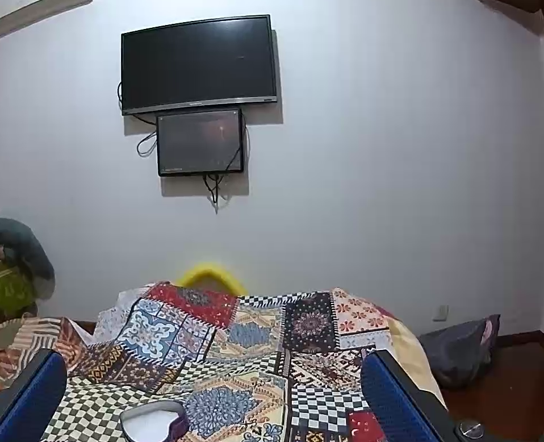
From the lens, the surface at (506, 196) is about 1.60 m away.
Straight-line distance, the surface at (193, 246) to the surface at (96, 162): 0.66 m.
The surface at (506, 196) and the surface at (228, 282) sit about 1.57 m from each other.
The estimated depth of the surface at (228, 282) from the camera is 1.65 m.
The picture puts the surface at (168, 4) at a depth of 1.50 m.
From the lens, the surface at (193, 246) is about 1.65 m away.
